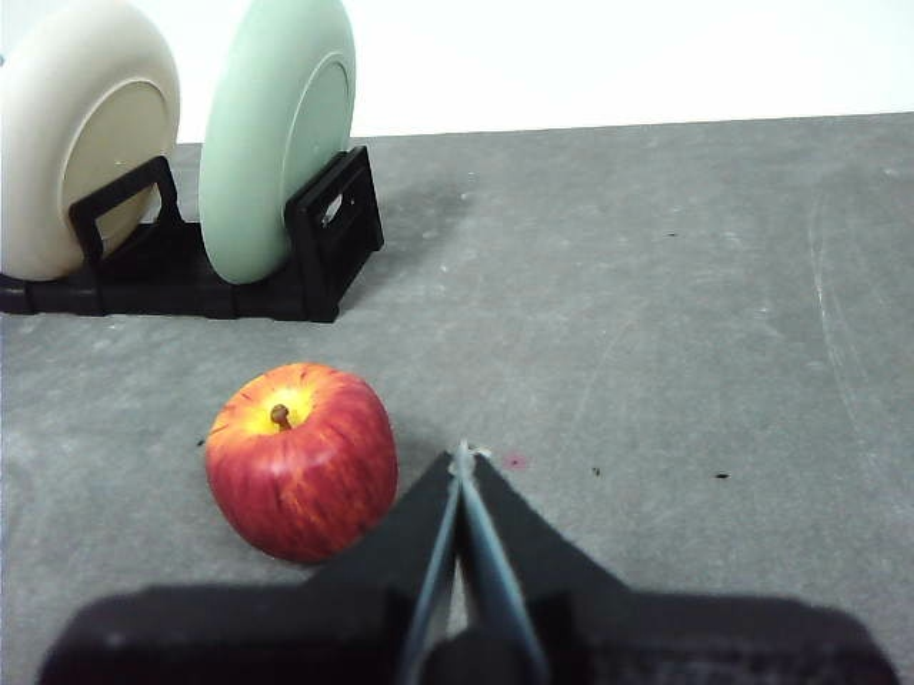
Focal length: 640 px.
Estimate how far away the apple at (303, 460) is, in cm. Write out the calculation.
Real size ≈ 6.7 cm
Endpoints: (222, 510), (386, 411)
Apparent size = √((386 - 222)² + (510 - 411)²) = 192 px
Depth = focal length · real size / apparent size = 640 · 6.7 / 192 = 22.3 cm
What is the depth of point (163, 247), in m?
0.503
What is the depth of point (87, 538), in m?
0.279
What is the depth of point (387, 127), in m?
0.736
